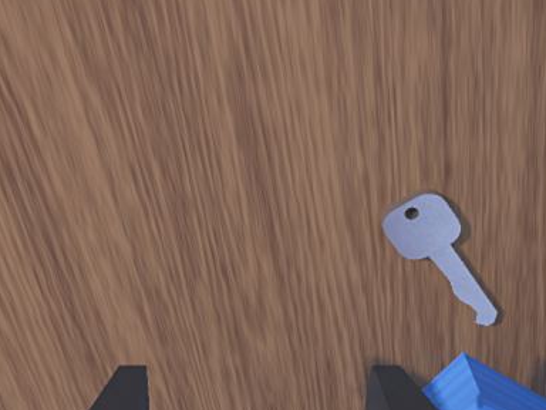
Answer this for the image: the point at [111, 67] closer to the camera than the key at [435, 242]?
Yes
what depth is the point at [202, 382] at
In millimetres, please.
Approx. 211 mm
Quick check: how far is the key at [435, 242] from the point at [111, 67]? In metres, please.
Approx. 0.103 m
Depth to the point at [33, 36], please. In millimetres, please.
Approx. 151 mm
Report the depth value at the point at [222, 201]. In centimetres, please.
Approx. 17.6 cm
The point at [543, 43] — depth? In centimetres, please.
Approx. 15.5 cm
